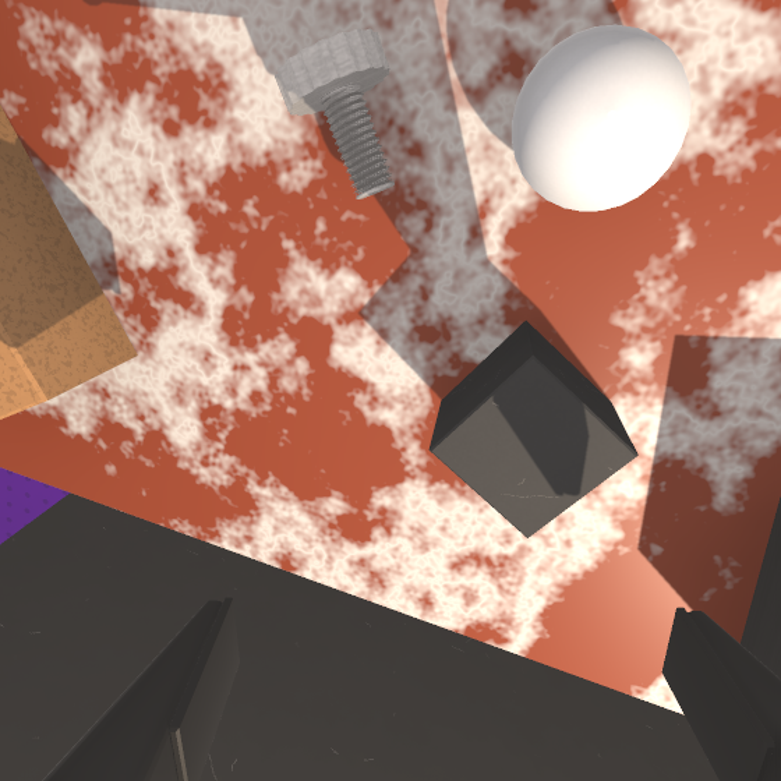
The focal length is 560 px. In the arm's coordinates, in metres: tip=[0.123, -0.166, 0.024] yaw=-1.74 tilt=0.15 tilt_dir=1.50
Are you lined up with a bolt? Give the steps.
Bolt: at (338, 92)
Where the gripper would land: (467, 466)
Error right in the picture: about -0.032 m
Error up in the picture: about 0.096 m
Picture right, in the arm's axes = (cos(yaw), sin(yaw)) = (cos(-1.74), sin(-1.74)) = (-0.168, -0.986)
Picture up, in the arm's axes = (-sin(yaw), cos(yaw)) = (0.986, -0.168)
Move = error right * picture right + error up * picture up = -0.032 * (-0.168, -0.986) + 0.096 * (0.986, -0.168) = (0.100, 0.015) m
New position = tip + move = (0.123, -0.166) + (0.100, 0.015) = (0.223, -0.151) m
Distance to move = sqrt(0.100^2 + 0.015^2) = 0.101 m
Lined up (within 0.02 m)? 0.101 >= 0.02, so no
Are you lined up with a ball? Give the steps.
Ball: at (601, 117)
Where the gripper would land: (467, 466)
Error right in the picture: about 0.020 m
Error up in the picture: about 0.090 m
Picture right, in the arm's axes = (cos(yaw), sin(yaw)) = (cos(-1.74), sin(-1.74)) = (-0.168, -0.986)
Picture up, in the arm's axes = (-sin(yaw), cos(yaw)) = (0.986, -0.168)
Move = error right * picture right + error up * picture up = 0.020 * (-0.168, -0.986) + 0.090 * (0.986, -0.168) = (0.085, -0.035) m
New position = tip + move = (0.123, -0.166) + (0.085, -0.035) = (0.208, -0.201) m
Distance to move = sqrt(0.085^2 + (-0.035)^2) = 0.092 m
Lined up (within 0.02 m)? 0.092 >= 0.02, so no
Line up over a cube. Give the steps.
Cube: at (530, 431)
Where the gripper would land: (467, 466)
Error right in the picture: about 0.015 m
Error up in the picture: about 0.028 m
Picture right, in the arm's axes = (cos(yaw), sin(yaw)) = (cos(-1.74), sin(-1.74)) = (-0.168, -0.986)
Picture up, in the arm's axes = (-sin(yaw), cos(yaw)) = (0.986, -0.168)
Move = error right * picture right + error up * picture up = 0.015 * (-0.168, -0.986) + 0.028 * (0.986, -0.168) = (0.025, -0.019) m
New position = tip + move = (0.123, -0.166) + (0.025, -0.019) = (0.148, -0.185) m
Distance to move = sqrt(0.025^2 + (-0.019)^2) = 0.031 m
Lined up already (within 0.02 m)? 0.031 >= 0.02, so no
